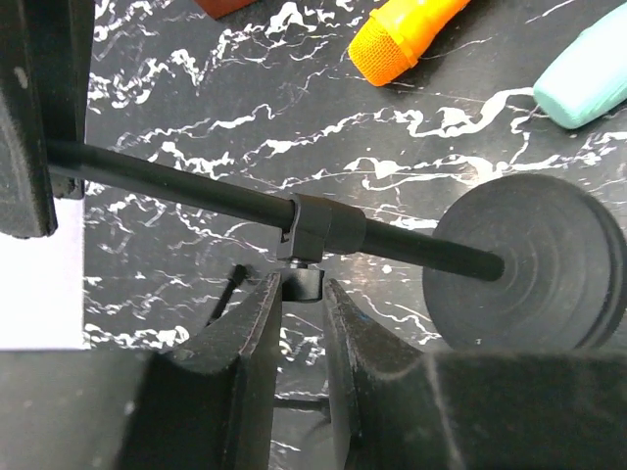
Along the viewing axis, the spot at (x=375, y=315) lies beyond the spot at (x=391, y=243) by 14.0 centimetres.
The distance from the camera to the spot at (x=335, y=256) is 32.9 centimetres.
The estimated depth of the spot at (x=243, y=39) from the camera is 39.6 centimetres.
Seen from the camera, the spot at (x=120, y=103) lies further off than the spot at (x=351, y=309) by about 40.1 centimetres.
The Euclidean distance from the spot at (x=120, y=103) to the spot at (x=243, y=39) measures 21.5 centimetres.
